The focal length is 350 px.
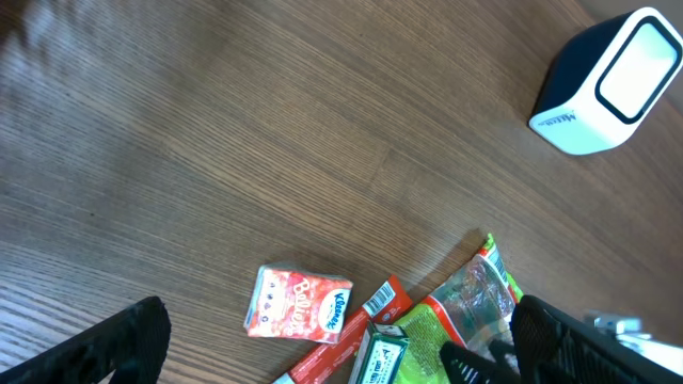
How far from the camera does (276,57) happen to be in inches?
11.24

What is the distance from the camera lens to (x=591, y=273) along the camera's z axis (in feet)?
1.391

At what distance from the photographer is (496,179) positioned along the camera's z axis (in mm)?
368

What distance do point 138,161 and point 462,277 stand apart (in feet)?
0.990

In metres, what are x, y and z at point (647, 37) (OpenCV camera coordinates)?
(0.285, -0.145, 0.321)

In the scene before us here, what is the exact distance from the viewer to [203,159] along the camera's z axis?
26.6 cm

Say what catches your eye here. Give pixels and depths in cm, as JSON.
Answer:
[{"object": "dark green box", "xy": [380, 357], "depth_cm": 28.2}, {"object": "white barcode scanner", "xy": [608, 79], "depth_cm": 32.5}, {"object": "red stick pack", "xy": [352, 331], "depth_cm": 30.6}, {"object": "red tissue pack", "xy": [299, 304], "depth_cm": 26.0}]

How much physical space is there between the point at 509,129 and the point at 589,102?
0.243ft

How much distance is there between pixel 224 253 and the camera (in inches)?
10.70

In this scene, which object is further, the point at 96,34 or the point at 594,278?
the point at 594,278

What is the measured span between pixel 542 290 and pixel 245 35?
0.406 metres

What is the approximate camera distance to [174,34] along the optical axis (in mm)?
258

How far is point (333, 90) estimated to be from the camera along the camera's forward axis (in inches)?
11.94

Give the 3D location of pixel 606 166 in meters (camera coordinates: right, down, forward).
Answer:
(0.333, -0.033, 0.431)

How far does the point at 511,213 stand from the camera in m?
0.376

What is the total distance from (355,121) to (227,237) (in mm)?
148

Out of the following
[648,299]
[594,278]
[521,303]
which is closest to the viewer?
[521,303]
